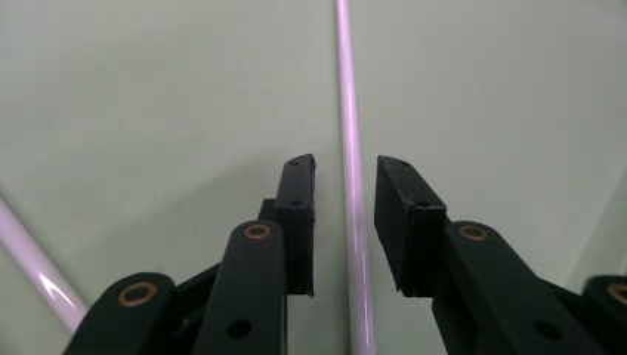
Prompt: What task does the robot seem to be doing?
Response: It seems to be lining up its gripper to grasp a thin pinkish-purple rod.

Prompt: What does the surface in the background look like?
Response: It is a plain, smooth, pale grey-green surface.

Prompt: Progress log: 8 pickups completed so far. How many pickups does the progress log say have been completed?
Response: The log says 8 pickups have been completed.

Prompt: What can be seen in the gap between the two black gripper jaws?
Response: A thin pinkish-purple rod

Prompt: how far away is the spot at pixel column 352, row 184 from point column 578, row 255
Give it in cm. Number only.
Response: 12.2

